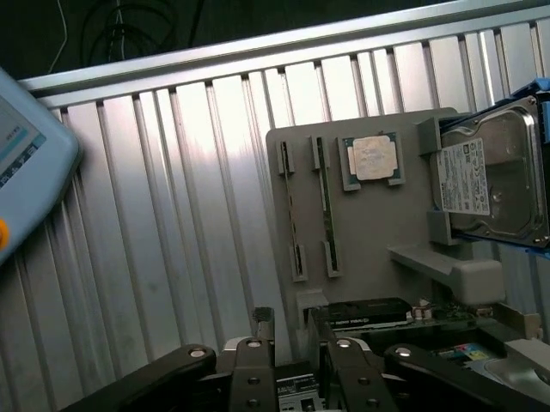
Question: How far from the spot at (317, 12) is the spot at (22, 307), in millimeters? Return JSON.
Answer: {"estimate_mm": 1187}

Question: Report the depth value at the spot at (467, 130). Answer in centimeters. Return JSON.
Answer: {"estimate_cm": 28.2}

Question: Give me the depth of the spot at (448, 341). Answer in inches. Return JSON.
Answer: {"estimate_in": 14.1}

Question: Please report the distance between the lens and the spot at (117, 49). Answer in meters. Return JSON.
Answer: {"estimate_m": 1.199}

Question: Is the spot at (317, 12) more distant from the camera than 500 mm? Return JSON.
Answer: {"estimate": true}

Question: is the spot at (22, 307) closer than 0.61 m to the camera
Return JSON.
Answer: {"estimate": true}

